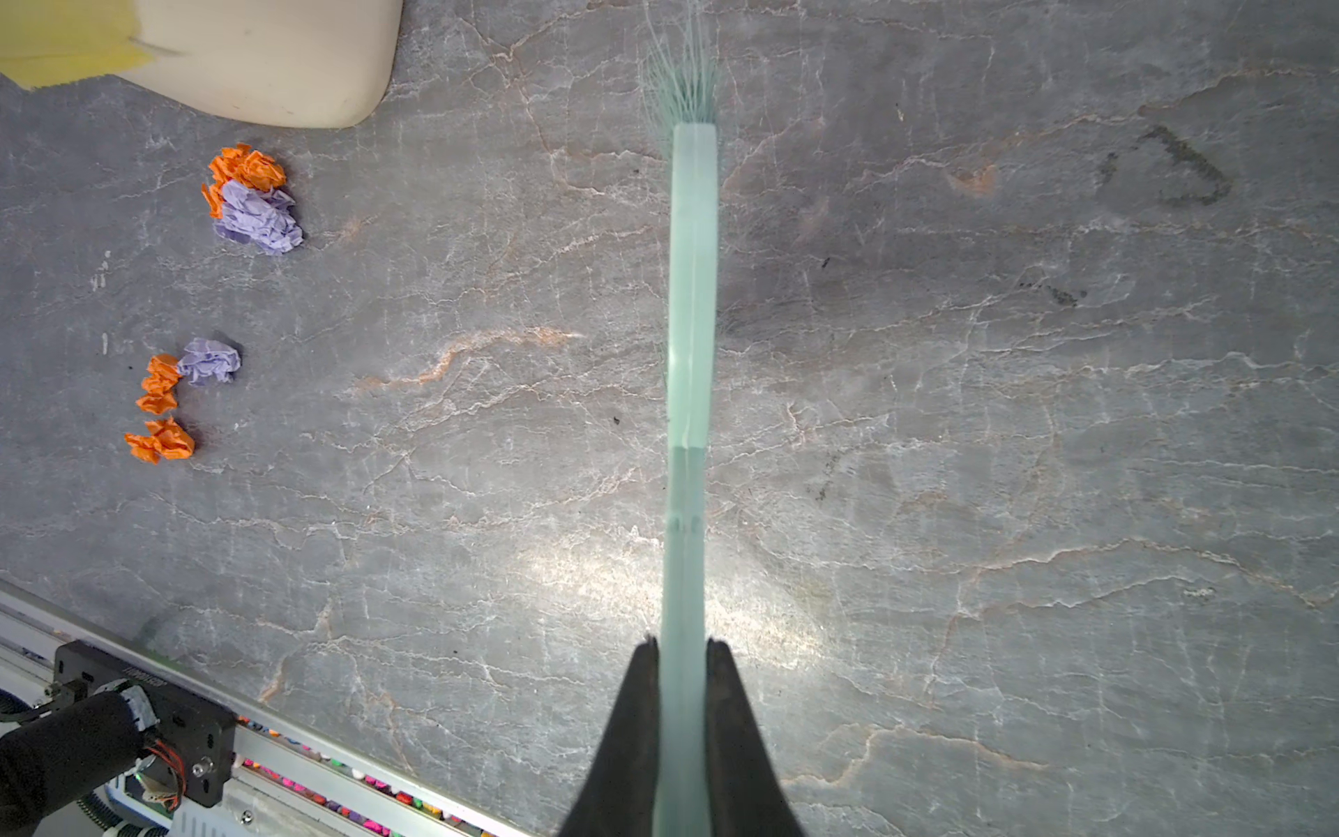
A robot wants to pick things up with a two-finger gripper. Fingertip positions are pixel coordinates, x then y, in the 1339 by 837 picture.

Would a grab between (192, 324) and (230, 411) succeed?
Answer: Yes

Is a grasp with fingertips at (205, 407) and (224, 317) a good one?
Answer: Yes

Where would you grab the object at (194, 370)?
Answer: [[199, 314], [233, 409]]

